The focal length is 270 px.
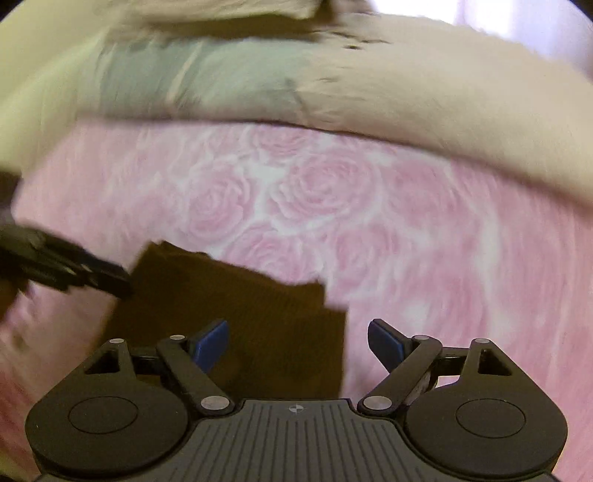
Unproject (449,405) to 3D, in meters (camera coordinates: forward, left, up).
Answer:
(0.053, -0.038, -0.035)

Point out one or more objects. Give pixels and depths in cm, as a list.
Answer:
- grey-green cloth (185, 82): 44.6 cm

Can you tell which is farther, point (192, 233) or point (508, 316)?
point (192, 233)

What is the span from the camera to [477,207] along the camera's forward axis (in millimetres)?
301

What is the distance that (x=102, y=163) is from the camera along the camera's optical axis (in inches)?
19.24

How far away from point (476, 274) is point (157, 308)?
0.349 meters

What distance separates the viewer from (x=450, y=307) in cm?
24.8

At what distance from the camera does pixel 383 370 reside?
228mm

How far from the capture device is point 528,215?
0.282 meters

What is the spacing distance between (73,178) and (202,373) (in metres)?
0.683

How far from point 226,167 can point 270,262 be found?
0.597 ft

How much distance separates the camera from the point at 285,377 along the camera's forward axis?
0.755 feet

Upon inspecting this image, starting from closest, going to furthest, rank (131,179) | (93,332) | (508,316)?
1. (508,316)
2. (93,332)
3. (131,179)

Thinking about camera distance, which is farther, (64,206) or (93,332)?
(64,206)

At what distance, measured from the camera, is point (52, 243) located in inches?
6.58

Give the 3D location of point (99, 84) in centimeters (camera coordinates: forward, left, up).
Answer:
(52.5, 53.6, 49.0)

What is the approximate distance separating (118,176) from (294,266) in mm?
398

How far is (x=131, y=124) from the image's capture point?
553 mm
